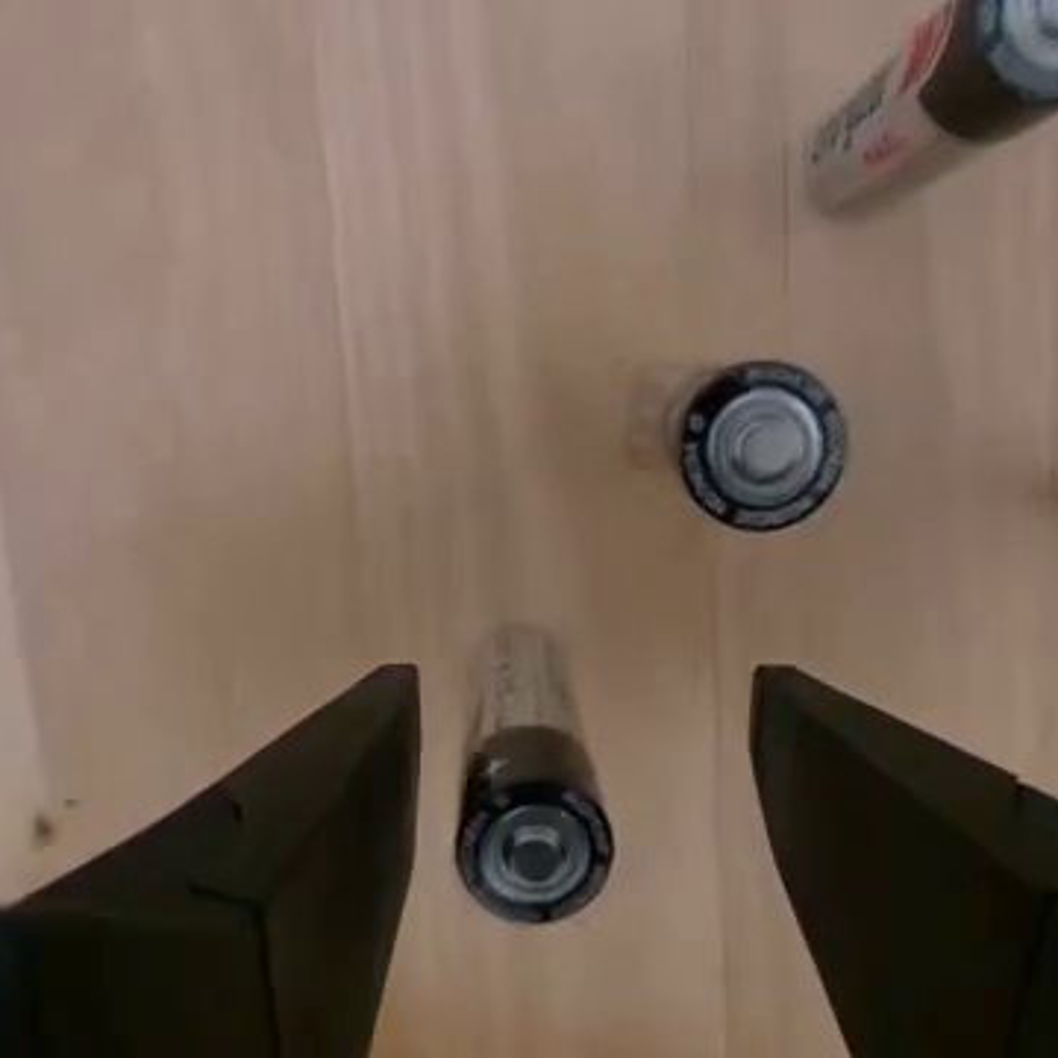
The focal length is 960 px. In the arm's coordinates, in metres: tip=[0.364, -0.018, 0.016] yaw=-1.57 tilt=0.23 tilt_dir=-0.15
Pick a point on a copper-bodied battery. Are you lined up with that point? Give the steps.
Copper-bodied battery: pixel (536, 827)
Spot straight below the gripper: (587, 648)
Error right in the picture ~ -0.010 m
Error up in the picture ~ -0.004 m
Picture right, in the arm's axes = (cos(yaw), sin(yaw)) = (cos(-1.57), sin(-1.57)) = (0.001, -1.000)
Picture up, in the arm's axes = (-sin(yaw), cos(yaw)) = (1.000, 0.001)
Move = error right * picture right + error up * picture up = -0.010 * (0.001, -1.000) + (-0.004) * (1.000, 0.001) = (-0.004, 0.010) m
Goal = tip + move = (0.364, -0.018) + (-0.004, 0.010) = (0.360, -0.008) m
Distance to move = sqrt((-0.004)**2 + 0.010**2) = 0.011 m
Lined up (within 0.02 m)? 0.011 < 0.02, so yes
